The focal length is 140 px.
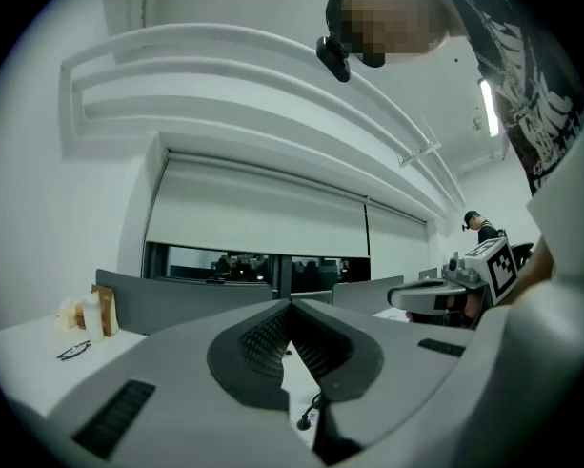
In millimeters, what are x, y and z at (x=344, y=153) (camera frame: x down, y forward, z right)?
(-654, 1051, 431)

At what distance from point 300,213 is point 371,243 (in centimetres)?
80.6

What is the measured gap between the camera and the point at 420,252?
1811 mm

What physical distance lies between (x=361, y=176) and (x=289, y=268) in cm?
97.8

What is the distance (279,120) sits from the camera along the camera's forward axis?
788 millimetres

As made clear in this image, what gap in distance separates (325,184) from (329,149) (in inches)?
11.47

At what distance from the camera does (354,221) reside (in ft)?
4.211

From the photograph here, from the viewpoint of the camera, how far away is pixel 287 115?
2.525 feet

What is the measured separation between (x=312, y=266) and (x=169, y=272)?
1.089 metres

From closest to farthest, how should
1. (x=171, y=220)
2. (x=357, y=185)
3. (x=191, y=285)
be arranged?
(x=191, y=285) < (x=171, y=220) < (x=357, y=185)

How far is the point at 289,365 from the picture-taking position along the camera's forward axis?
0.408 meters

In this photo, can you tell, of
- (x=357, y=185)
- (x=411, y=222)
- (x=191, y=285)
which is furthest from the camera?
(x=411, y=222)

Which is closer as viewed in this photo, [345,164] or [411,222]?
[345,164]

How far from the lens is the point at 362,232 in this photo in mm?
1303

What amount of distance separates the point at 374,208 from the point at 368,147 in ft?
2.183

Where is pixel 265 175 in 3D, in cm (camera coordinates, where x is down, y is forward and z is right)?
(-42.8, 100.2, -19.5)

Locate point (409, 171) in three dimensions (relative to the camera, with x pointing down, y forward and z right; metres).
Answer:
(-0.759, 1.388, 1.428)

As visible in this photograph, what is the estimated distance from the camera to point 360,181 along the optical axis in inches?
44.33

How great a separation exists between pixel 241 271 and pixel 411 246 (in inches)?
84.46

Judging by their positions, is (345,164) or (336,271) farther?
(336,271)

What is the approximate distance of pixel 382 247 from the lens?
139.5cm

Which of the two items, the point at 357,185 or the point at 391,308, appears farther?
the point at 357,185

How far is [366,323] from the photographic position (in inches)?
2.57
